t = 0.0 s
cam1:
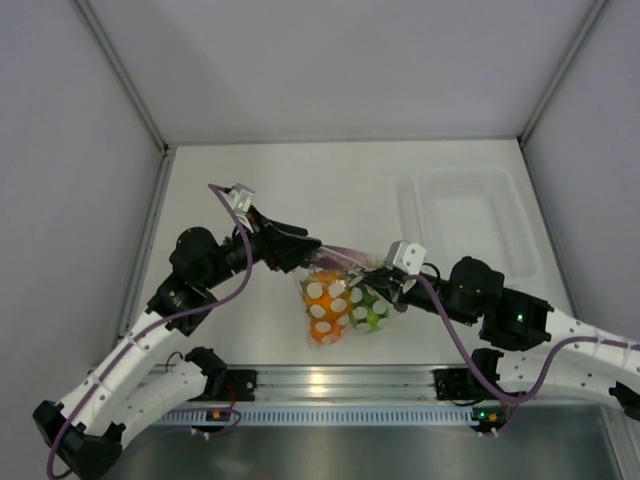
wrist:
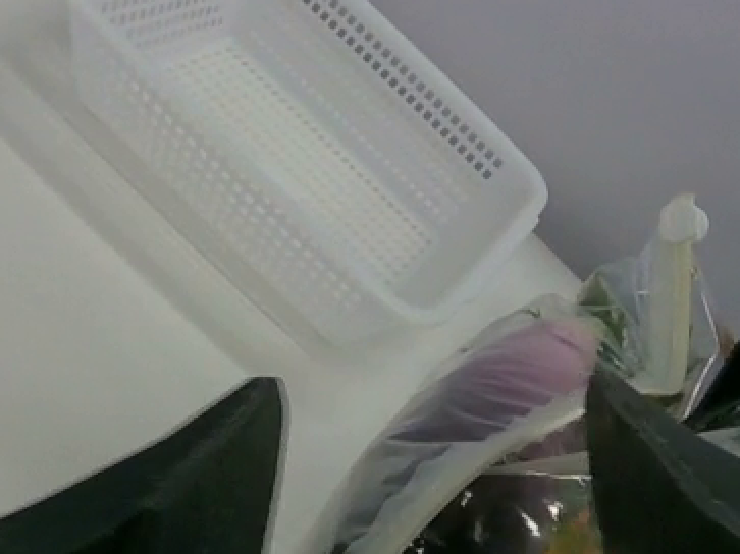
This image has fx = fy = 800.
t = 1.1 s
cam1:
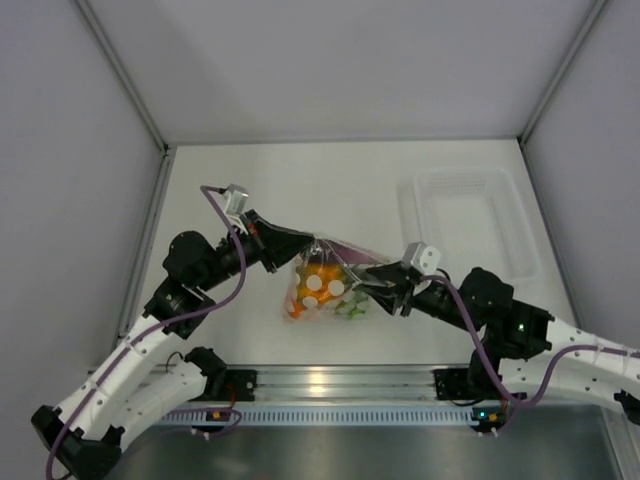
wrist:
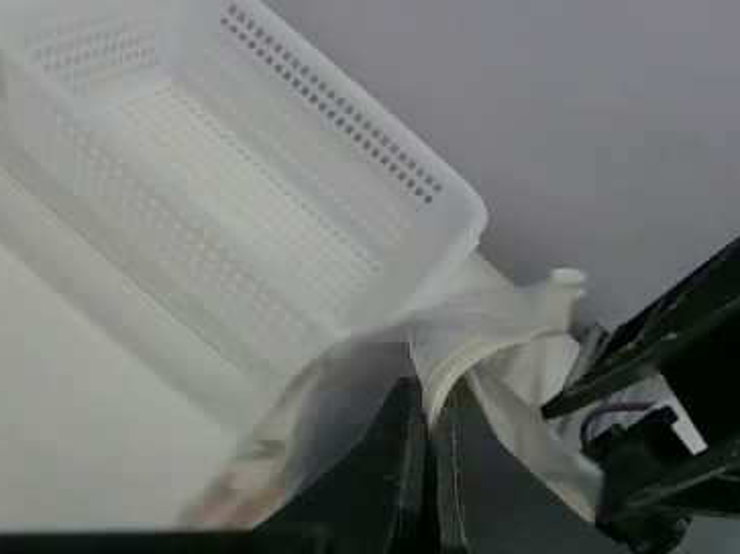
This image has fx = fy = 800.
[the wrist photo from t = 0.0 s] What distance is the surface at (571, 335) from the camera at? 0.232 metres
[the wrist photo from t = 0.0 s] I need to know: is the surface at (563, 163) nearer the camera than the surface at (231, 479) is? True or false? false
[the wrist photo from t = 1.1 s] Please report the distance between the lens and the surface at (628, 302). 0.832 metres
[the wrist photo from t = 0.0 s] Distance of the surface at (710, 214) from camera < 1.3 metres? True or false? true
